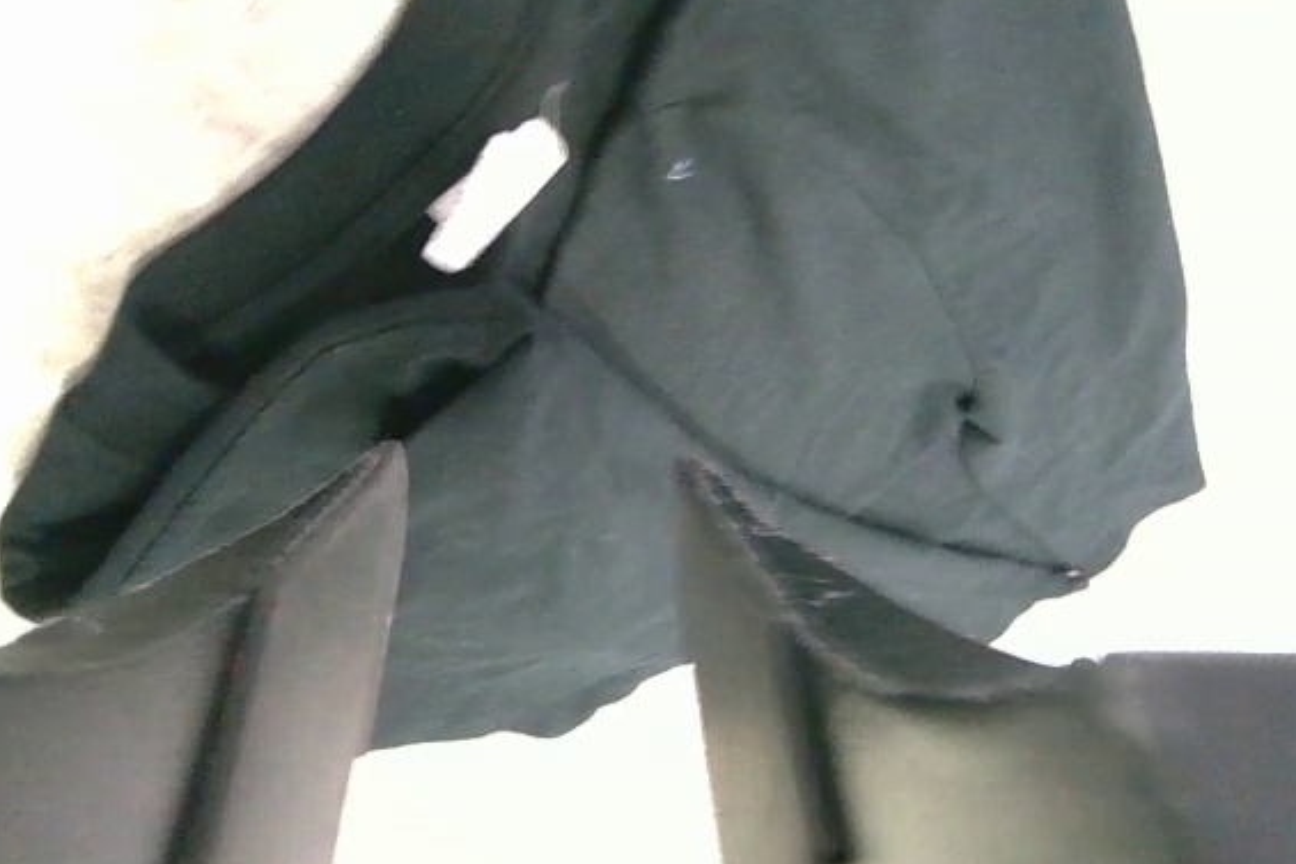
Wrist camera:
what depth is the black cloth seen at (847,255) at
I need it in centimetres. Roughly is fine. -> roughly 26 cm
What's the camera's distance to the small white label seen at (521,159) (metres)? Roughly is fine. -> roughly 0.17 m
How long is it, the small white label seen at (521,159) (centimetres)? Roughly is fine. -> roughly 4 cm
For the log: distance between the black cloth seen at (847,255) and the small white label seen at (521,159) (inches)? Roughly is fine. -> roughly 5 in
